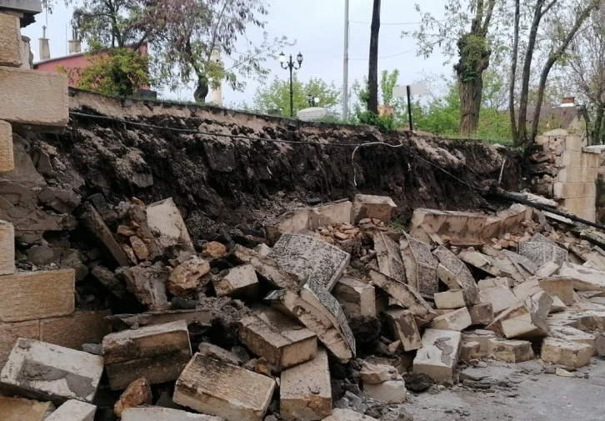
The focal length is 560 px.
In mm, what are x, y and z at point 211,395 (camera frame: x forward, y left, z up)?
(3348, 546, -1107)

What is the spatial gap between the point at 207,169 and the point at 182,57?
21.8 feet

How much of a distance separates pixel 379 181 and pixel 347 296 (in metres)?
3.85

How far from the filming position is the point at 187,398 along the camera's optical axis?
11.0 ft

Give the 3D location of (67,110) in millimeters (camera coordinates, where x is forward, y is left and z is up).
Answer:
(3785, 1592, 676)

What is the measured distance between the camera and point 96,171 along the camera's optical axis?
490cm

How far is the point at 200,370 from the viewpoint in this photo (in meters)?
3.43

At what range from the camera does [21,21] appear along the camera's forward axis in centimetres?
382

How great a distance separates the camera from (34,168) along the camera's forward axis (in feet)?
13.4

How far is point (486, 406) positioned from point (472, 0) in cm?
1299

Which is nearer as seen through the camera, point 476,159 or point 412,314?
point 412,314

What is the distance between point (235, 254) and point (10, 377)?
6.48 ft

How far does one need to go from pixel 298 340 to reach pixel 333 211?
3.04 meters

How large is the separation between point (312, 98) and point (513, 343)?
1752 cm

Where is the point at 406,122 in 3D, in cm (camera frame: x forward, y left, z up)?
(2577, -478, 407)

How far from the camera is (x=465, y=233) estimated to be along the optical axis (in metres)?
8.82

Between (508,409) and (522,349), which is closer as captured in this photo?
(508,409)

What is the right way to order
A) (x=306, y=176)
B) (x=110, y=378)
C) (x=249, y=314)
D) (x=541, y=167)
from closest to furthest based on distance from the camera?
1. (x=110, y=378)
2. (x=249, y=314)
3. (x=306, y=176)
4. (x=541, y=167)

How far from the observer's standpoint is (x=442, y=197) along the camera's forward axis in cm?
968

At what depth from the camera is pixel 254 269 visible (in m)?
4.54

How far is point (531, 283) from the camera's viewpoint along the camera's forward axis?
688 cm

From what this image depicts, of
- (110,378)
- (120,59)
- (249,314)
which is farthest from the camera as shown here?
(120,59)

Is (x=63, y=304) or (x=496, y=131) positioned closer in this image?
(x=63, y=304)
